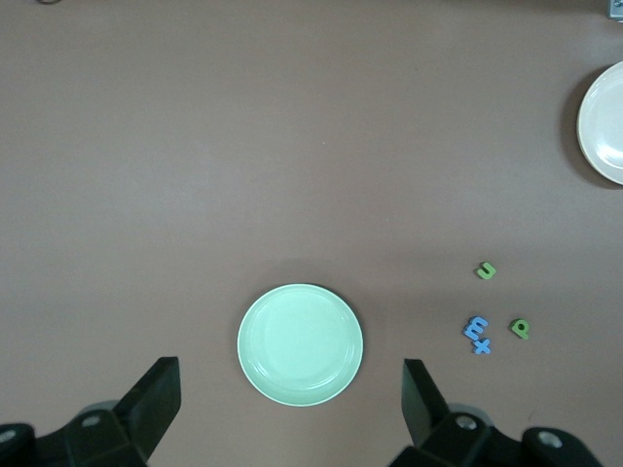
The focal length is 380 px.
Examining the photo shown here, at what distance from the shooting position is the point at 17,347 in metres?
0.629

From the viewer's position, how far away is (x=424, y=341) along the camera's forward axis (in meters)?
0.621

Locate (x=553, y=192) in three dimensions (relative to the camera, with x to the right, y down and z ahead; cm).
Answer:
(38.6, -7.4, 60.5)

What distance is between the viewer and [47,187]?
613 millimetres

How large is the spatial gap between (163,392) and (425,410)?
91mm

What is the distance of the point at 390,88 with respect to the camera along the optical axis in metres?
0.598

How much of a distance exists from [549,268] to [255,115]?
1.765ft

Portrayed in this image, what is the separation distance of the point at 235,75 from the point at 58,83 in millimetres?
286

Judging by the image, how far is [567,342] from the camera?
0.618 meters

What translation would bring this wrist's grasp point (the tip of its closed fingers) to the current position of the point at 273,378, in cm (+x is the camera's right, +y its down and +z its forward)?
(-5.8, 17.1, 45.7)

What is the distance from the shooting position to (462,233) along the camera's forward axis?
24.02 inches

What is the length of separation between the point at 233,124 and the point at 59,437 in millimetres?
558

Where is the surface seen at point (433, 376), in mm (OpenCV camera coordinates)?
(198, 230, 624)

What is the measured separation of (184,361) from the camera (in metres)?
0.628

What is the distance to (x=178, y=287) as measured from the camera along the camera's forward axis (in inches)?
24.45

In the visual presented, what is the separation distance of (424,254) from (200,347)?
40.2 cm

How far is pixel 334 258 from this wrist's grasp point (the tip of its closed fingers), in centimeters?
45.4

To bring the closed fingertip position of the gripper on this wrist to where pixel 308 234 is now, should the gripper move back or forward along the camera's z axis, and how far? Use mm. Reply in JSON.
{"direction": "forward", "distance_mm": 449}

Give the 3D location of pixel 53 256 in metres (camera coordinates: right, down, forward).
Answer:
(-0.434, 0.031, 0.620)

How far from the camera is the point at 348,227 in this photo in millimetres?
612

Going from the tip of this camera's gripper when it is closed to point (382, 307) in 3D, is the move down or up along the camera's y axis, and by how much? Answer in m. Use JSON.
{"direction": "down", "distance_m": 0.053}

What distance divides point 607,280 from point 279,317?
0.540m
